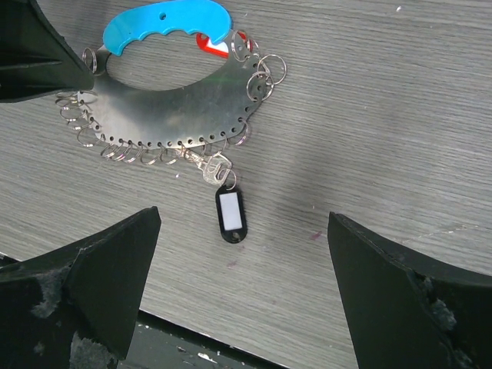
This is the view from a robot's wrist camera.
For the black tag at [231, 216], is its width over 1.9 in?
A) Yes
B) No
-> B)
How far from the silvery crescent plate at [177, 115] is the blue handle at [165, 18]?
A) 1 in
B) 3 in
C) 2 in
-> B)
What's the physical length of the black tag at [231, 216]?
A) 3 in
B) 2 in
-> B)
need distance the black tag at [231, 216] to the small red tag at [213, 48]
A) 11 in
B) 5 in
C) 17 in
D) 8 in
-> B)
